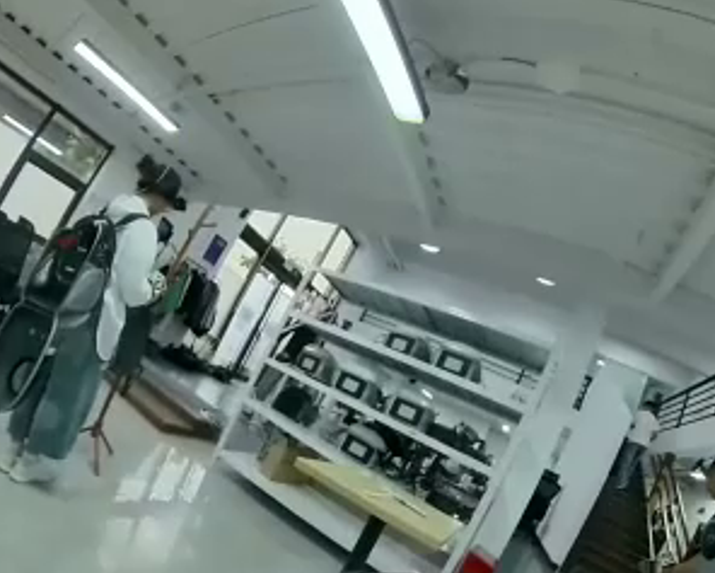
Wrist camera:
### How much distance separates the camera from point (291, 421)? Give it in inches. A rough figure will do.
About 105 inches from the camera.

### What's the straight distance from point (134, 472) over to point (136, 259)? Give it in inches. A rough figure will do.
Somewhere around 55 inches.

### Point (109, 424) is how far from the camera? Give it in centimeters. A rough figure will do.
240 centimeters from the camera.

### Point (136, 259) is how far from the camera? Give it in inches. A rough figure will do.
It's roughly 58 inches from the lens.

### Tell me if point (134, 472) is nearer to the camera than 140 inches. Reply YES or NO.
YES

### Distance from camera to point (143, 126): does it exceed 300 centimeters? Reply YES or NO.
YES

